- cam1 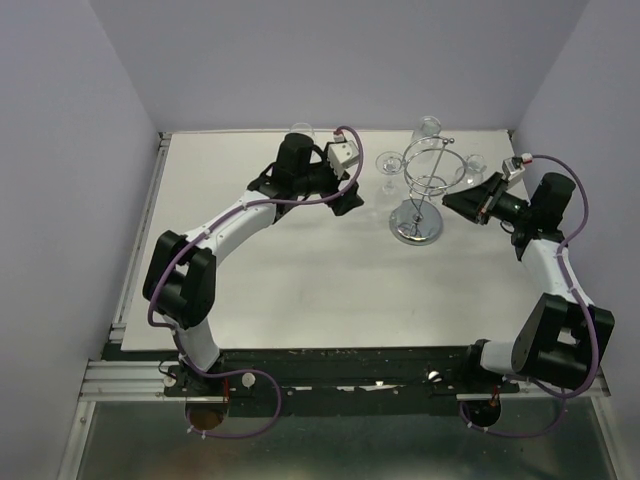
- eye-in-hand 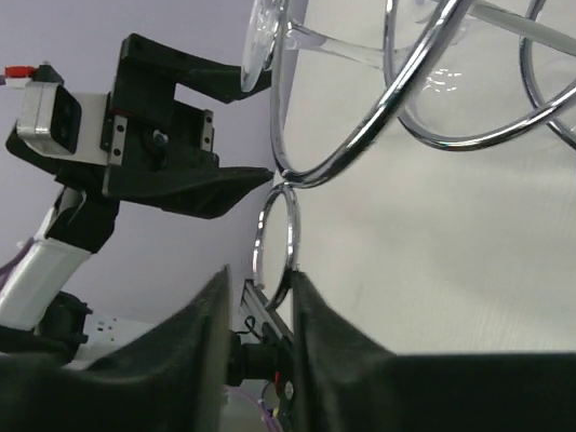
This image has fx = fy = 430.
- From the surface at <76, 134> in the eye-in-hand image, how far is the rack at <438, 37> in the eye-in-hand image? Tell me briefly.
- ~0.300 metres
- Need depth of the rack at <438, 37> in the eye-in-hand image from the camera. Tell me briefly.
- Close to 0.080 metres.
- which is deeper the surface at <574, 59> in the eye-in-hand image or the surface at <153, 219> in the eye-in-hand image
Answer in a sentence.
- The surface at <153, 219> in the eye-in-hand image is further.
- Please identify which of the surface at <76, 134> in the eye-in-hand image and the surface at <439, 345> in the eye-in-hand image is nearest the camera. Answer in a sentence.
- The surface at <76, 134> in the eye-in-hand image is in front.
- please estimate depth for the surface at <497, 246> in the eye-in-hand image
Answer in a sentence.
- Its depth is about 0.350 metres.
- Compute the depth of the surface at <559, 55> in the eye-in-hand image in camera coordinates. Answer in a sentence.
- The surface at <559, 55> in the eye-in-hand image sits about 0.320 metres away.
